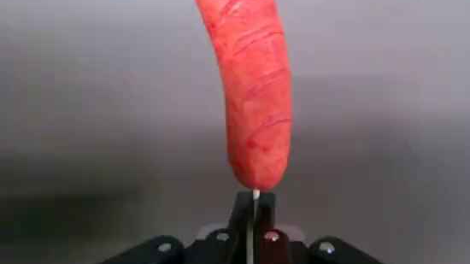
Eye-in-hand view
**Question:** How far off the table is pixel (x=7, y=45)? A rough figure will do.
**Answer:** 0cm.

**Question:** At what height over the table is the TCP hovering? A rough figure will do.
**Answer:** 16cm.

